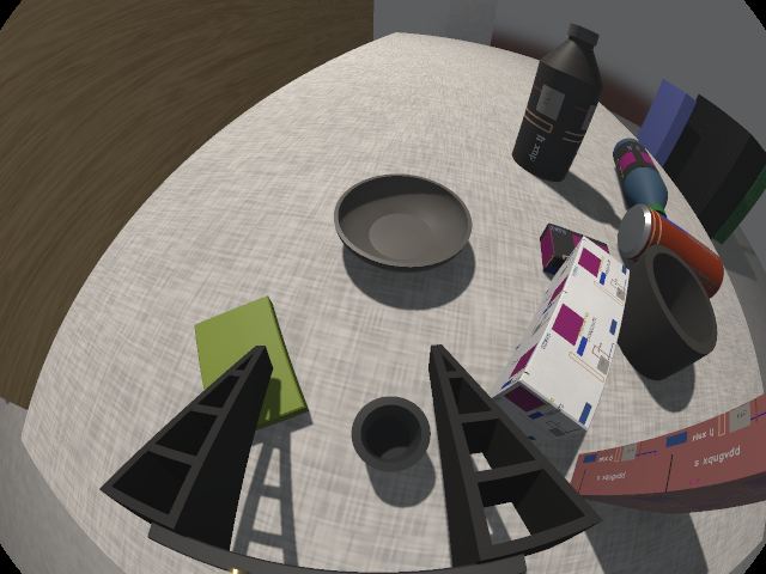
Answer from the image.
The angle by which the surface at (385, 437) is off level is 0°.
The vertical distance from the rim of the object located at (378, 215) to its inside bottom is 2cm.
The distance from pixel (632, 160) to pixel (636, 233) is 15cm.
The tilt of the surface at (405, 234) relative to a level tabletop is 0°.
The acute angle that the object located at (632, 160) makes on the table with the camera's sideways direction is 60°.
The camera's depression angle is 56°.
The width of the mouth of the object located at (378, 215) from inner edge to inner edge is 8cm.
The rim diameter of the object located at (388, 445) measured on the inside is 2cm.
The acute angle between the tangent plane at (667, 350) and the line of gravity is 0°.
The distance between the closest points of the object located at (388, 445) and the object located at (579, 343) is 4cm.
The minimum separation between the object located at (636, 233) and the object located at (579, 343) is 7cm.
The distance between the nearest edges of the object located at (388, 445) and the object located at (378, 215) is 7cm.
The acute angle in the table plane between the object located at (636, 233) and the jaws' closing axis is 22°.
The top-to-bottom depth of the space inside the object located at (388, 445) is 3cm.
